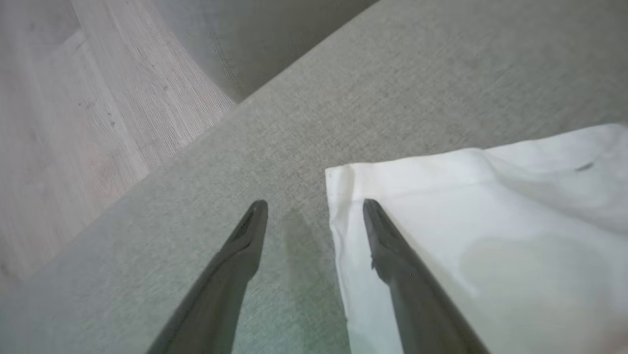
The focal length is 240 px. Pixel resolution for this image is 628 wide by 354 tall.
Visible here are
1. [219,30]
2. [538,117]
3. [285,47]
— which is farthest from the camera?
[285,47]

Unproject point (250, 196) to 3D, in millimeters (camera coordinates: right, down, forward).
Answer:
(-33, 5, 125)

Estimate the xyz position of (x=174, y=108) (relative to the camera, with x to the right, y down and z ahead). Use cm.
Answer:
(-32.8, -18.6, 55.6)

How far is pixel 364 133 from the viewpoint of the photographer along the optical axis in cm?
12.1

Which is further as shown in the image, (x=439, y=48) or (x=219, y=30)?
(x=219, y=30)

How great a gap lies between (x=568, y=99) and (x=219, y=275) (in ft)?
0.53

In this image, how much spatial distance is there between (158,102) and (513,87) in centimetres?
67.0

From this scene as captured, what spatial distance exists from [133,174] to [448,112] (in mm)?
648

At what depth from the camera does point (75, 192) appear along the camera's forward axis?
1.836 feet

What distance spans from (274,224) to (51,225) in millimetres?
773

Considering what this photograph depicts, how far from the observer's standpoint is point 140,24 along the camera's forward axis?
59.9cm

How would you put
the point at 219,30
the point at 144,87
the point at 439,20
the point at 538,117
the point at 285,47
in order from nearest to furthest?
the point at 538,117 → the point at 439,20 → the point at 219,30 → the point at 285,47 → the point at 144,87

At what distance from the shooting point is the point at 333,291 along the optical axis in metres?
0.11

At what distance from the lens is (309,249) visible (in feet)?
0.38

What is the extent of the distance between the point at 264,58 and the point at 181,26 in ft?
0.31

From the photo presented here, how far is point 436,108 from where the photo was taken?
11.6 centimetres

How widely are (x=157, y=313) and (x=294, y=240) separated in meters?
0.08

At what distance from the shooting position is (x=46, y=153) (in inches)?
23.13

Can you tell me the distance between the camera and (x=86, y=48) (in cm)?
61.1

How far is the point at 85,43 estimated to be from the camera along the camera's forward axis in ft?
2.02

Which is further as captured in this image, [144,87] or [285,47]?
[144,87]

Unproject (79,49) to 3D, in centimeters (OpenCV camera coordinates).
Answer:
(-64.0, -37.6, 61.4)

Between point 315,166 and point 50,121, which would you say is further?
point 50,121
